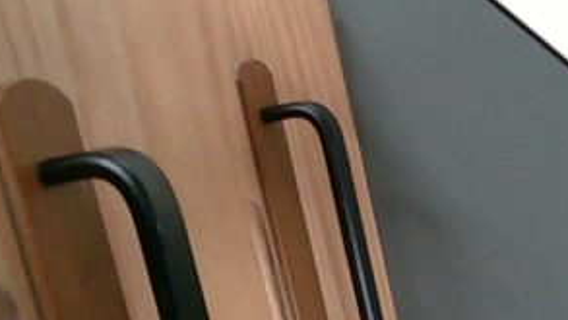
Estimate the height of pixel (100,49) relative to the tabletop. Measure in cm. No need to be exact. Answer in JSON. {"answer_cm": 23}
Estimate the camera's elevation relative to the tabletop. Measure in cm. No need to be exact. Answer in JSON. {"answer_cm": 44}
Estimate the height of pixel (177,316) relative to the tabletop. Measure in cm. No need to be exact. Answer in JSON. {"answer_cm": 28}
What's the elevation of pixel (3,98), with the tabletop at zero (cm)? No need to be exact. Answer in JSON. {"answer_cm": 28}
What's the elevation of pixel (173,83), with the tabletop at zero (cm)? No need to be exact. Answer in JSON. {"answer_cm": 19}
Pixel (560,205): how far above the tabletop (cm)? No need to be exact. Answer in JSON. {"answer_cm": 0}
